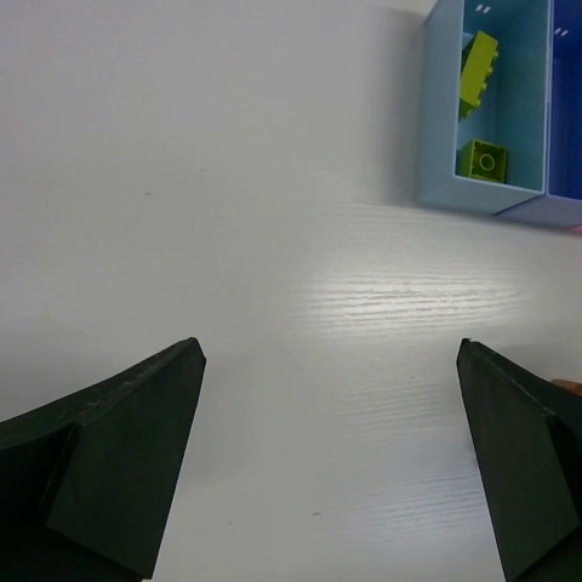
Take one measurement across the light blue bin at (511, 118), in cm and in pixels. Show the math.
Physical span: about 9.6 cm
Opposite edges: (422, 104), (547, 108)
Apparent span = sqrt((547 - 422)^2 + (108 - 104)^2) = 125 px
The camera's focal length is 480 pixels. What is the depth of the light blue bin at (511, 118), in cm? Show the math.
Depth = focal length * physical span / apparent span = 480 * 9.6 / 125 = 36.9 cm
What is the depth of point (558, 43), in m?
0.416
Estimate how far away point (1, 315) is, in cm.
31.2
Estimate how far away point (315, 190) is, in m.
0.372
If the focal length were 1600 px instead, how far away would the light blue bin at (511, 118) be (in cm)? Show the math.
Depth = focal length * physical span / apparent span = 1600 * 9.6 / 125 = 122.9 cm
